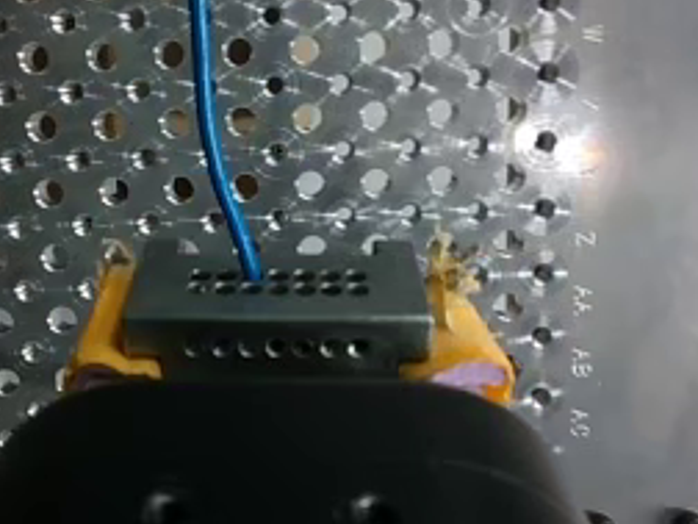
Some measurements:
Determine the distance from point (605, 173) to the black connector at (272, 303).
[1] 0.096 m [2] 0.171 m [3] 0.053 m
2

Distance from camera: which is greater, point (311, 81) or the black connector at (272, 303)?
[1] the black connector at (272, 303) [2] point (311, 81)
2

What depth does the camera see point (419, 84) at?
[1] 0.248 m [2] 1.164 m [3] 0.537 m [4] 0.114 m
1

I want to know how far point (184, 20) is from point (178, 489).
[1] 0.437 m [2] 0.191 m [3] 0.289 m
2

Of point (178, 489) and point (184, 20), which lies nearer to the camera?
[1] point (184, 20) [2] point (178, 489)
2

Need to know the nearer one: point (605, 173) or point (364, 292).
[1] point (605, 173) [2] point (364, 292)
2

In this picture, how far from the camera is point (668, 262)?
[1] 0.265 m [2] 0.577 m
1

